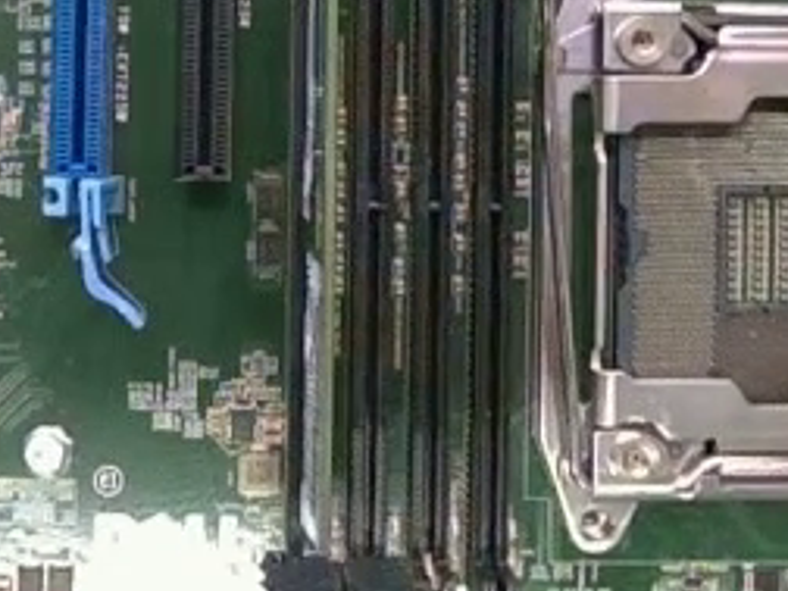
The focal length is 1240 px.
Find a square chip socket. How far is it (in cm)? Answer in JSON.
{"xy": [770, 311], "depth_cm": 21.0}
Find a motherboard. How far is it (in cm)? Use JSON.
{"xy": [201, 1], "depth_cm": 20.9}
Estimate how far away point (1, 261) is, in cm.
20.9
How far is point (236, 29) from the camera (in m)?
0.21
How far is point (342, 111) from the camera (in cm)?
21.0
